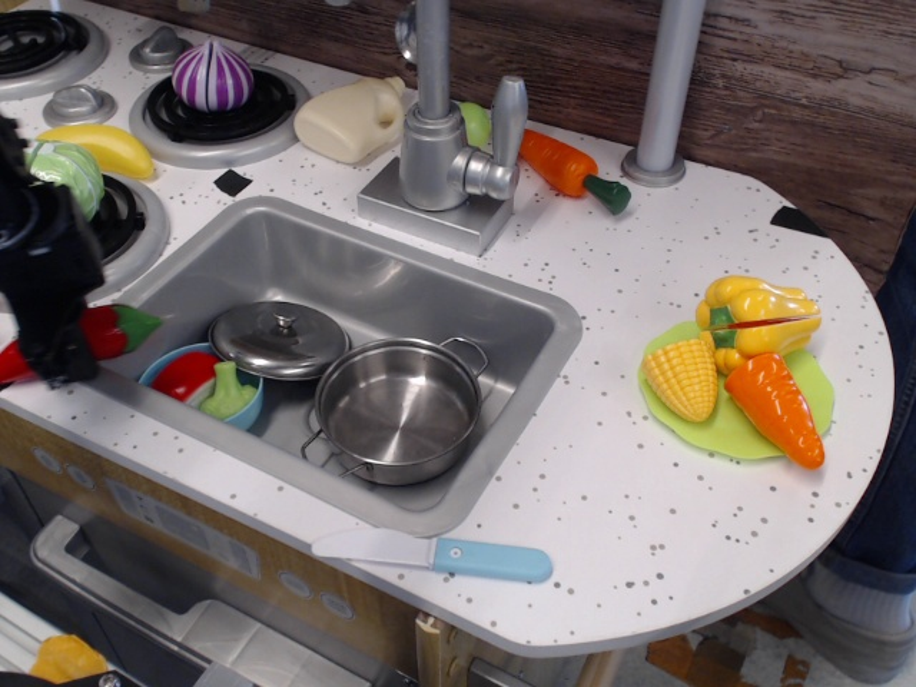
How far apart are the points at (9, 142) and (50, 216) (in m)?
0.037
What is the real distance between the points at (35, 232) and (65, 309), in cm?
4.4
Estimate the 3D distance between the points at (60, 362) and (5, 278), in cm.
4.7
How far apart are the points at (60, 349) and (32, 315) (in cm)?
2.2
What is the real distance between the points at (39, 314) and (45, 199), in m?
0.056
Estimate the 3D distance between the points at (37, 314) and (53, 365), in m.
0.026
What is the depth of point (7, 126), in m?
0.377
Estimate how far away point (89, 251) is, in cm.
41.5
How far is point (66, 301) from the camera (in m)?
0.424
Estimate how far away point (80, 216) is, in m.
0.415
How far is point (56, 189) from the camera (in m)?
0.407
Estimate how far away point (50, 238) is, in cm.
40.0
